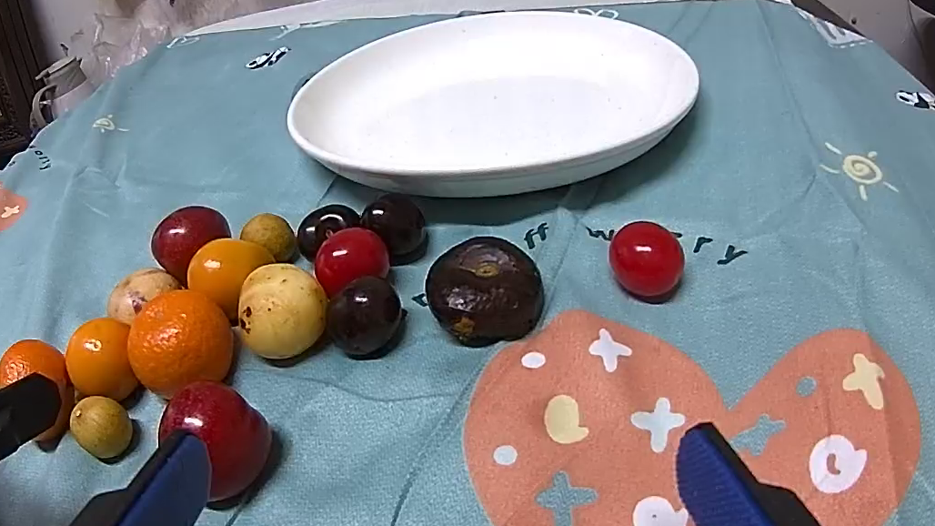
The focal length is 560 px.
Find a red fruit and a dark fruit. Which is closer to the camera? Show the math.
Red fruit: at (234, 434), depth: about 16.1 cm
Dark fruit: at (487, 290), depth: about 20.1 cm
Compare the depths: 16.1 < 20.1
Closer: red fruit
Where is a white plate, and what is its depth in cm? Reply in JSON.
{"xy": [477, 106], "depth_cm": 36.0}
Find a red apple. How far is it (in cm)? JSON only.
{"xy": [183, 229], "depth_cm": 24.9}
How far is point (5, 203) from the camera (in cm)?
39.4
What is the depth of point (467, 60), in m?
0.415
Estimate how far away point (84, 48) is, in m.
1.353
